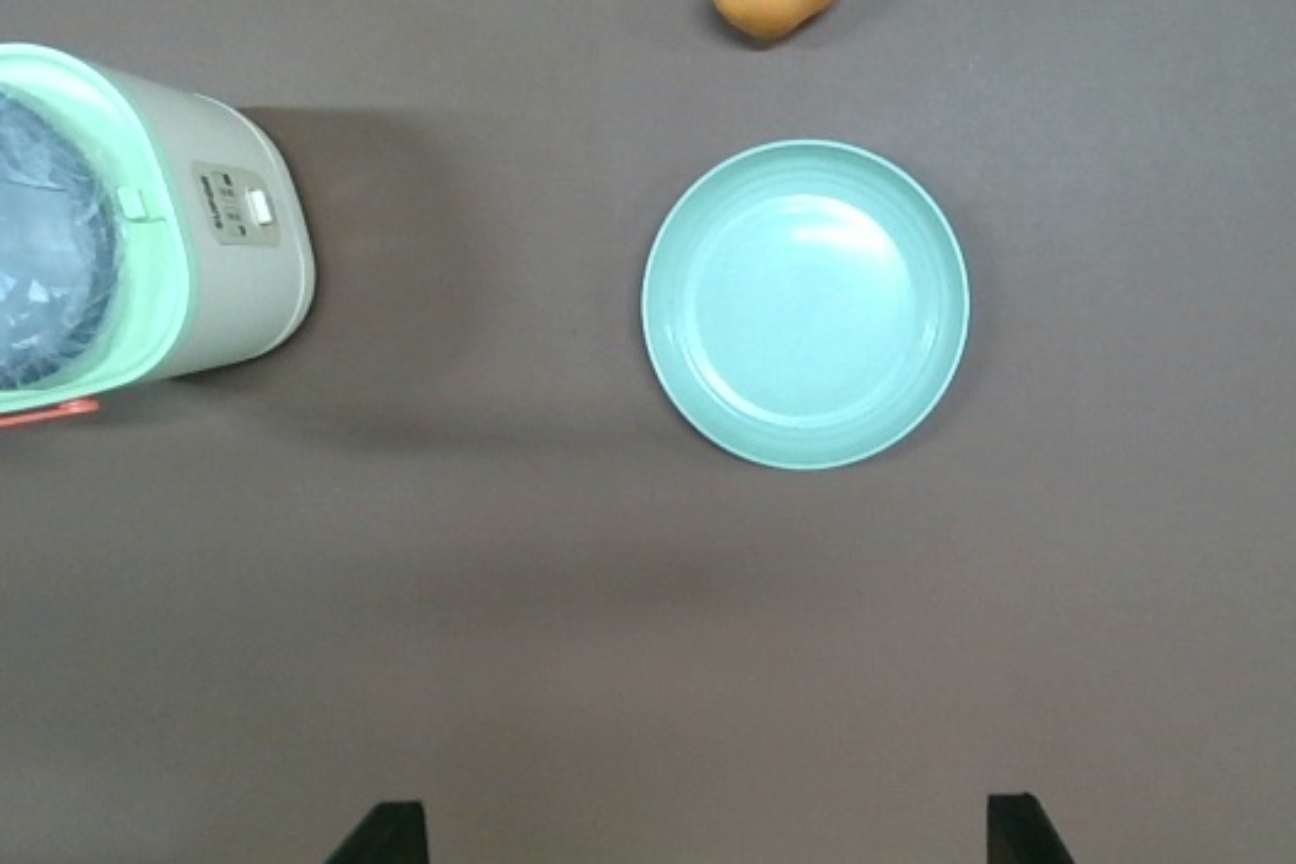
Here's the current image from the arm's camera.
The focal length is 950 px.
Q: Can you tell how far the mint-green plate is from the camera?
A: 585 mm
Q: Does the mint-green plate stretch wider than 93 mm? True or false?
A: true
